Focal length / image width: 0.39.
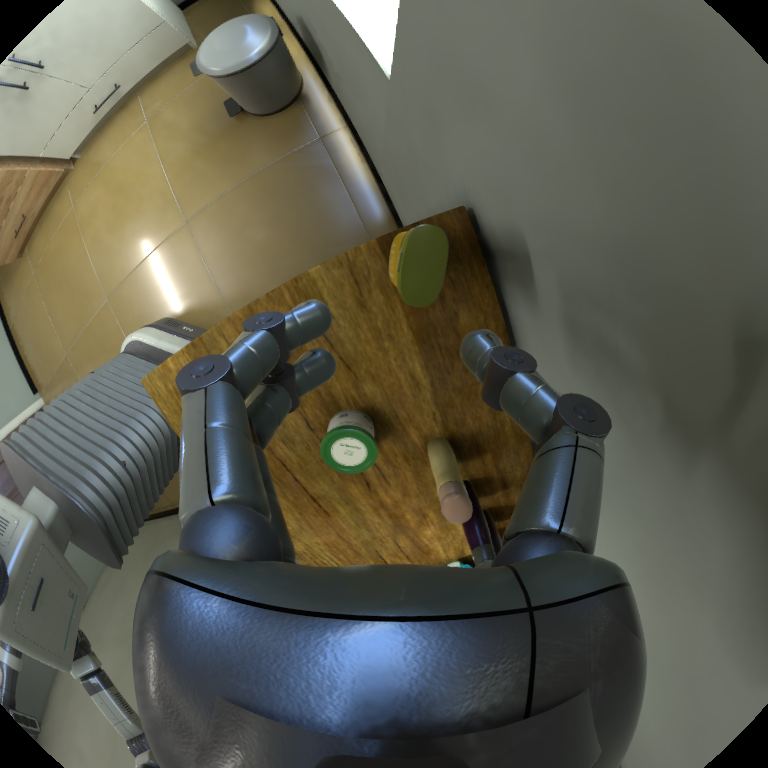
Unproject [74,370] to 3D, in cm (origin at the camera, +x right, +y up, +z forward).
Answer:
(-183.2, 8.0, 110.3)

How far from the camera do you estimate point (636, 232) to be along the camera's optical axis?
0.310 ft

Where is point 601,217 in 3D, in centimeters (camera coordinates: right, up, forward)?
(11.6, 8.9, 11.4)

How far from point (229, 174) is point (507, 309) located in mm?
1098

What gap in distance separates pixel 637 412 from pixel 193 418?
0.749 feet

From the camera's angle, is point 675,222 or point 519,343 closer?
point 675,222

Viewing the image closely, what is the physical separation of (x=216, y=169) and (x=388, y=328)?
3.517 ft

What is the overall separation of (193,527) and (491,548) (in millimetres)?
401

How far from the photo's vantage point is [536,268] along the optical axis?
22.1 centimetres

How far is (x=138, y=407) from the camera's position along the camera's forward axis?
657 millimetres

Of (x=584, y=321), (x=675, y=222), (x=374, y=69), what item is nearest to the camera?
(x=675, y=222)

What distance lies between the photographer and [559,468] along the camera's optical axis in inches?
2.40

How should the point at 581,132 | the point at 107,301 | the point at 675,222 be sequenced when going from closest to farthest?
the point at 675,222, the point at 581,132, the point at 107,301

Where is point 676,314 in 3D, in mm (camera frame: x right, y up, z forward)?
(136, 32, 90)

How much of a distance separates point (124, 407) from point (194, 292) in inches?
22.74

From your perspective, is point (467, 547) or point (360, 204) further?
point (360, 204)

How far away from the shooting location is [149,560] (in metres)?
1.17

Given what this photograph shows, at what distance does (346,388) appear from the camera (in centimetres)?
37.6

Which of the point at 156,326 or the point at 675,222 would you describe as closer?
the point at 675,222

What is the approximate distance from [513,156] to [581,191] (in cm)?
7.2

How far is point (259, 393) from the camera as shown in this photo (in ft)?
0.34

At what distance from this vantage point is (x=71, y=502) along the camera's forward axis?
0.34 m

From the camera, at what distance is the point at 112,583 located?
1043 millimetres
